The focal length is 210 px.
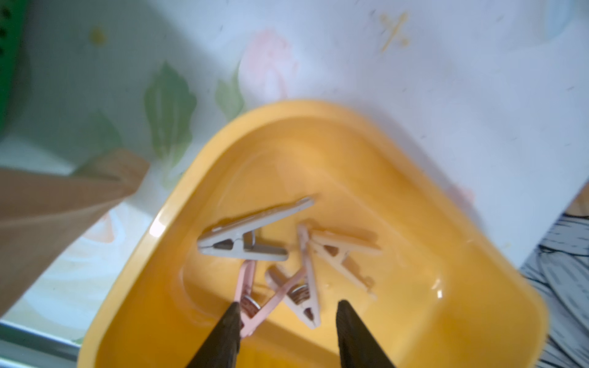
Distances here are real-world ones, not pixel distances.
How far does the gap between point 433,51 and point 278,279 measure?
18.7 centimetres

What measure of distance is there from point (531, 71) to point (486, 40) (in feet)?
0.170

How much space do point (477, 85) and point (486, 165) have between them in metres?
0.063

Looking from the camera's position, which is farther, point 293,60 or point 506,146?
point 506,146

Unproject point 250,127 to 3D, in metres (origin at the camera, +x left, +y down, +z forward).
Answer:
(0.013, -0.021, 0.070)

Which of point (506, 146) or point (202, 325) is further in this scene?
point (506, 146)

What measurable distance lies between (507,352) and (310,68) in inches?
8.96

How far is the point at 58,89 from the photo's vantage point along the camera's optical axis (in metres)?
0.108

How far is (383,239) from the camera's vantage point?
0.541 ft

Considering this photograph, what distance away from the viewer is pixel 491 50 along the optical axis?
0.508 feet

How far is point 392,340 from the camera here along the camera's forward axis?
19.2 cm

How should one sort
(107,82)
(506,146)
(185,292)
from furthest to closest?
(506,146) → (185,292) → (107,82)

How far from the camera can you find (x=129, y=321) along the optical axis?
0.323 ft

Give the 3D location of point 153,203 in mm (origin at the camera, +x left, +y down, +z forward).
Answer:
(85, 7, 130)

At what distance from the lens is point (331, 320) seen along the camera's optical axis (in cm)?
17.4

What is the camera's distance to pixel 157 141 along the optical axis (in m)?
0.123

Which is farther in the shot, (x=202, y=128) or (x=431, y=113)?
(x=431, y=113)

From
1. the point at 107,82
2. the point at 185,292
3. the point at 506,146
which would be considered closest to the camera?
the point at 107,82

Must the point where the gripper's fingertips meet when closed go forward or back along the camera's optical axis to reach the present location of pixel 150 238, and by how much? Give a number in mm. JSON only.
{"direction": "back", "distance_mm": 24}

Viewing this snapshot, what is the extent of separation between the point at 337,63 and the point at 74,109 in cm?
15.5

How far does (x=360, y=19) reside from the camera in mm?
132

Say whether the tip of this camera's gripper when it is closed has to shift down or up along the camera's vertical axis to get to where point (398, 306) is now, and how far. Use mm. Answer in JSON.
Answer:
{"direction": "down", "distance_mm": 44}

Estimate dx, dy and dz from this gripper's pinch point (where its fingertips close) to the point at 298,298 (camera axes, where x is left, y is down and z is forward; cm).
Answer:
(-0.6, 2.1, 5.5)

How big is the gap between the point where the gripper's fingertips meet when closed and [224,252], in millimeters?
57

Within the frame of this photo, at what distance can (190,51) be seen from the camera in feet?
0.385

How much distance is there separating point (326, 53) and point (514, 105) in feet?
0.544

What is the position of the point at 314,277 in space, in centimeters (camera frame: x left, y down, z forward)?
(-1.9, 5.8, 15.1)
